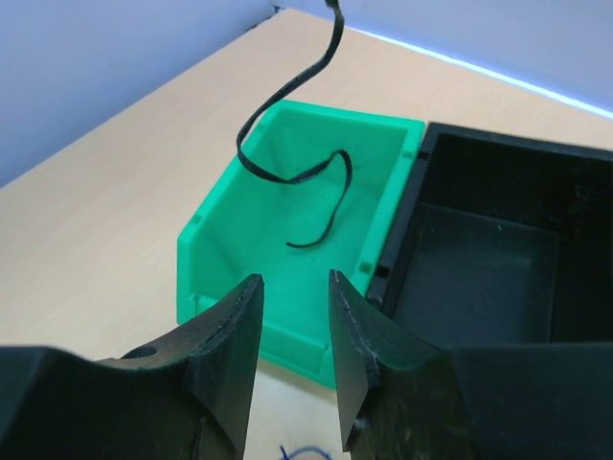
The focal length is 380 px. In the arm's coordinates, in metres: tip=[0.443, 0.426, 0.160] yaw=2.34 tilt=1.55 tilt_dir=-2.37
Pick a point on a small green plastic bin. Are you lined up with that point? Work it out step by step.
Small green plastic bin: pixel (235, 237)
Where the gripper would land if lowered vertically: (320, 360)
Offset right in the image ≈ -0.060 m
Offset up in the image ≈ 0.094 m
Image right, in the arm's axes = (cos(yaw), sin(yaw)) = (cos(2.34), sin(2.34)) = (-0.696, 0.718)
Image up, in the arm's axes = (-sin(yaw), cos(yaw)) = (-0.718, -0.696)
Move = offset right × image right + offset up × image up = -0.060 × (-0.696, 0.718) + 0.094 × (-0.718, -0.696) = (-0.026, -0.109) m
Goal = tip + move = (0.443, 0.426) + (-0.026, -0.109) = (0.417, 0.317) m
Distance to move = √((-0.026)² + (-0.109)²) = 0.112 m
Lined up (within 0.02 m)? 0.112 ≥ 0.02, so no
